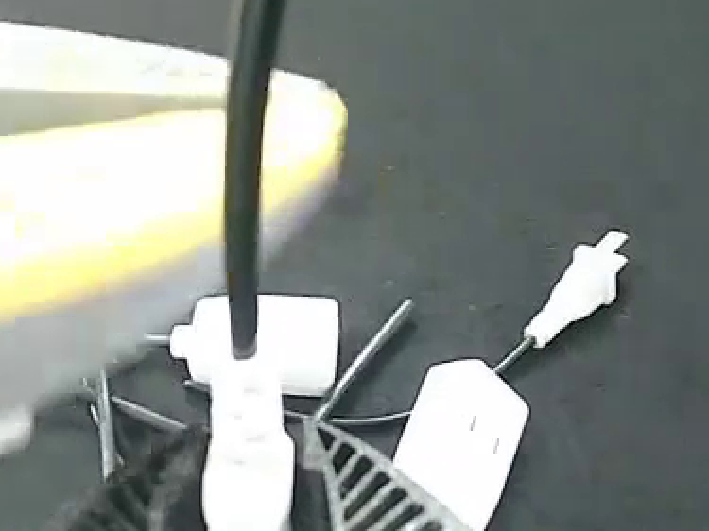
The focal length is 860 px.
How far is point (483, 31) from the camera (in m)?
0.405
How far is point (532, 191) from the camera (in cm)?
34.3
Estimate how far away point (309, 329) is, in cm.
28.6
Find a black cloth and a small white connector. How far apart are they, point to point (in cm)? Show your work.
Black cloth: at (558, 82), depth ≈ 38.2 cm
Small white connector: at (585, 286), depth ≈ 31.0 cm
Difference across the image ≈ 9.4 cm
Depth difference = 38.2 - 31.0 = 7.2 cm
Total distance = sqrt(difference across the image^2 + depth difference^2) = sqrt(9.4^2 + 7.2^2) = 11.8 cm
